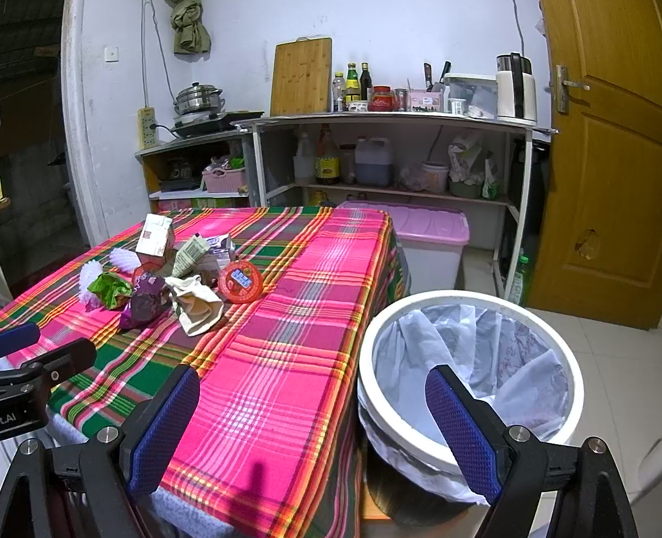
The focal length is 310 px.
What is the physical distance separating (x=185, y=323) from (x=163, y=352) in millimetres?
41

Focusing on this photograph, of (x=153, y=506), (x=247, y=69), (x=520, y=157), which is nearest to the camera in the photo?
(x=153, y=506)

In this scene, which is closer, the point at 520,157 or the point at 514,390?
the point at 514,390

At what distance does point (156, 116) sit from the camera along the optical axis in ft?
4.489

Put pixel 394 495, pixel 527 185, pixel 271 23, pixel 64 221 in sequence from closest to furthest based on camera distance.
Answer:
pixel 394 495 → pixel 527 185 → pixel 271 23 → pixel 64 221

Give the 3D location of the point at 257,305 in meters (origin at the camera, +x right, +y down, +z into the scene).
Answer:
(-0.076, 0.038, 0.319)

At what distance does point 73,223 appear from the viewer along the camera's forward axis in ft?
7.902

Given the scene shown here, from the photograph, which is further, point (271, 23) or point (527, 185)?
point (271, 23)

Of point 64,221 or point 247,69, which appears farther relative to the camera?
point 64,221

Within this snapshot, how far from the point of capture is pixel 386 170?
129.6 centimetres

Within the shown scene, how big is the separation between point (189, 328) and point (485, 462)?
0.276m

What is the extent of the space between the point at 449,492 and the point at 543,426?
0.418ft

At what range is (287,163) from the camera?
1.407 meters

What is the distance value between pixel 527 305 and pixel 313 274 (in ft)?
3.701

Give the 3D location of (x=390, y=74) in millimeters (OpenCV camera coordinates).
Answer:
(289, -902, 1231)

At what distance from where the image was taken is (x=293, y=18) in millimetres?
1239

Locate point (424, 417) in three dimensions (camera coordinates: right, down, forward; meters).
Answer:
(0.125, 0.191, 0.364)

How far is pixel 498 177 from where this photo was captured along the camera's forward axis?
3.891 ft

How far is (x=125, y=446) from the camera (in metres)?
0.058

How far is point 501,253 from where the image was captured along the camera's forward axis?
131.0 cm

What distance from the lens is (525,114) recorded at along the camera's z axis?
29.43 inches

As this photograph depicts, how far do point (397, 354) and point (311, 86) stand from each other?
4.559 ft

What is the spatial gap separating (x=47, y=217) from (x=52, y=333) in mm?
3192
